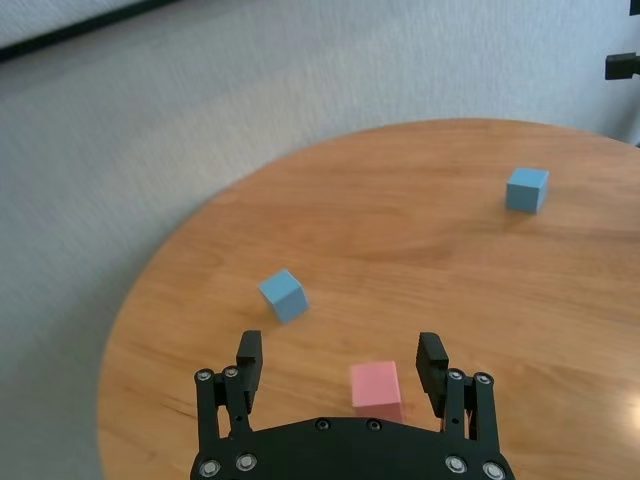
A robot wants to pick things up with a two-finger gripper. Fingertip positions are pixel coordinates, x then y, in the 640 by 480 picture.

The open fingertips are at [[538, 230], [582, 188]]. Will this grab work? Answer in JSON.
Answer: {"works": false, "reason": "misses"}

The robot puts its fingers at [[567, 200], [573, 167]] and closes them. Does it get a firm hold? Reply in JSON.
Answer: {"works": false, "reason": "misses"}

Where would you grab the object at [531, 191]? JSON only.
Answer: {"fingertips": [[500, 192], [555, 202]]}

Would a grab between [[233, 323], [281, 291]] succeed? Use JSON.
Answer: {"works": false, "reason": "finger_hits_object"}

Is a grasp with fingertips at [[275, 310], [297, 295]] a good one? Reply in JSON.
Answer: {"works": false, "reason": "too_narrow"}

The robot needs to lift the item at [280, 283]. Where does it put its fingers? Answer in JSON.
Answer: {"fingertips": [[261, 319], [309, 287]]}

